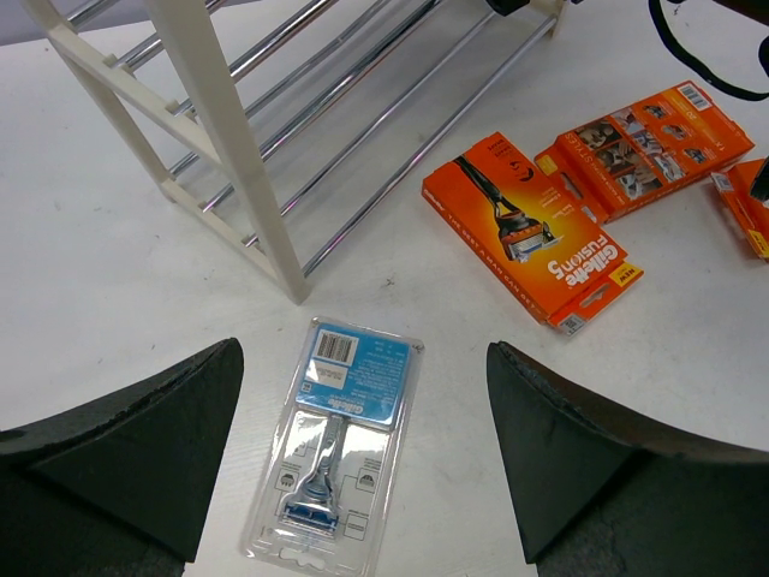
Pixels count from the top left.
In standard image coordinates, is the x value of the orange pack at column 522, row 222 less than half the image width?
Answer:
No.
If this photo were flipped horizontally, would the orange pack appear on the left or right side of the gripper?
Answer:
Left.
